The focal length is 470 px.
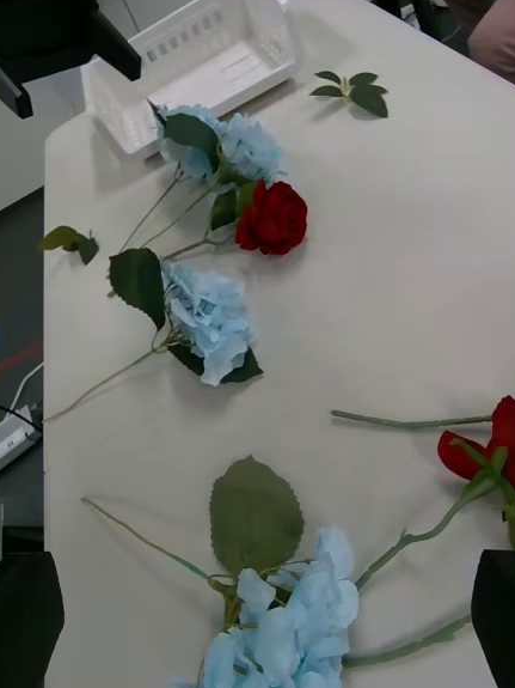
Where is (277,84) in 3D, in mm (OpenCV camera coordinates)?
(36, -460, 818)

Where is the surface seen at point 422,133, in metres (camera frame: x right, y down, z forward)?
(0.217, -0.278, 0.610)

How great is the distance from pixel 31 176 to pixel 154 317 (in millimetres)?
2604

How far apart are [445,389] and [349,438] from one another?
9.6 centimetres

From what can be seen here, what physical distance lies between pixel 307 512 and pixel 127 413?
9.58 inches

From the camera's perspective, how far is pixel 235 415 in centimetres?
48.5

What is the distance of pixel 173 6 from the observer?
220.4cm

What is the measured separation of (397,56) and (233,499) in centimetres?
71.1

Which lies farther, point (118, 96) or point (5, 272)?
point (5, 272)

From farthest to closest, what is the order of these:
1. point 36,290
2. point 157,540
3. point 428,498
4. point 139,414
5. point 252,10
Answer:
point 36,290, point 252,10, point 139,414, point 157,540, point 428,498

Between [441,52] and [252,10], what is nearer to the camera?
[441,52]

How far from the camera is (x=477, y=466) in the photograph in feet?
1.143

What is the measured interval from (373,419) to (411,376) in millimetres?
55

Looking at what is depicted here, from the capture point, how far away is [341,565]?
0.341 metres

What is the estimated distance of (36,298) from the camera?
2.169 metres

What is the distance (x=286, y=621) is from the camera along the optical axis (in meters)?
0.293

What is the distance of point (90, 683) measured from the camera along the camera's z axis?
0.397m

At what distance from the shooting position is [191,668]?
37.5 centimetres

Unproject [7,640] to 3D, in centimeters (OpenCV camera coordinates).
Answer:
(-4.4, 5.2, 8.3)

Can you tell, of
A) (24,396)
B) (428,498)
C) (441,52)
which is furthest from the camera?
(24,396)

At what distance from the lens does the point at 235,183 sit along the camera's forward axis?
63.1cm

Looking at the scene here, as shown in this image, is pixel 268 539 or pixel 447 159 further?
pixel 447 159

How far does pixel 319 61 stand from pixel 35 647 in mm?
922
